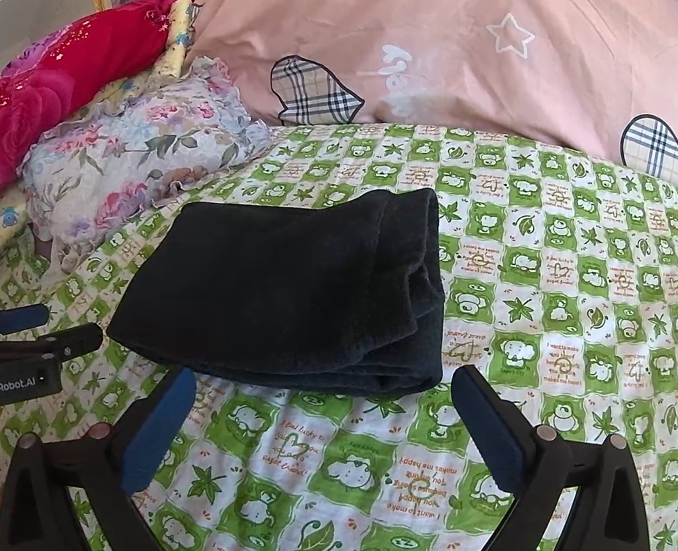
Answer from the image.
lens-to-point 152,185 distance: 394 millimetres
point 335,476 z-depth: 151 millimetres
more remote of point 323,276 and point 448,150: Point 448,150
